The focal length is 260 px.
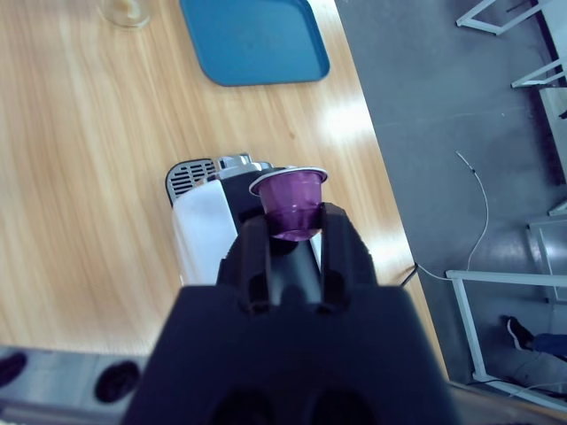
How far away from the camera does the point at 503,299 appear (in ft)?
6.57

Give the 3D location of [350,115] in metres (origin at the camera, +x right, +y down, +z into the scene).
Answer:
(0.114, -0.211, 0.505)

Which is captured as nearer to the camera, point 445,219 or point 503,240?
point 445,219

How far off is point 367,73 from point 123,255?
1.76 m

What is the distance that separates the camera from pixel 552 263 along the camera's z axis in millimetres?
2338

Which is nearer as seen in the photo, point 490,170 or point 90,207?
point 90,207

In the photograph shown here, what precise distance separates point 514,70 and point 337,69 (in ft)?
10.38

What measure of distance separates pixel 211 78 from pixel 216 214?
0.31 metres

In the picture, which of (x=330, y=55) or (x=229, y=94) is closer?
(x=229, y=94)

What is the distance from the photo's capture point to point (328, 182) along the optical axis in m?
0.47

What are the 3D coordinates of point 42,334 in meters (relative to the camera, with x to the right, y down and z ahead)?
(-0.268, 0.118, 0.276)

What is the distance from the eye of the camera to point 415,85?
5.944 ft

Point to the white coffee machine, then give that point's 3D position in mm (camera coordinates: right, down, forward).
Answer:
(205,230), at (-56, 3, 173)

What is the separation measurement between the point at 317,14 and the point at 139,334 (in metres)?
0.61

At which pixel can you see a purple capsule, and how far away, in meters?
(288,199), 0.112 meters

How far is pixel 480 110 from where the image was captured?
2.14 m

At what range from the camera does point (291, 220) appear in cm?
11.2

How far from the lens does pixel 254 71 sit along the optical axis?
1.389ft

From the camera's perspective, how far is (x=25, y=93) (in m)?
0.29
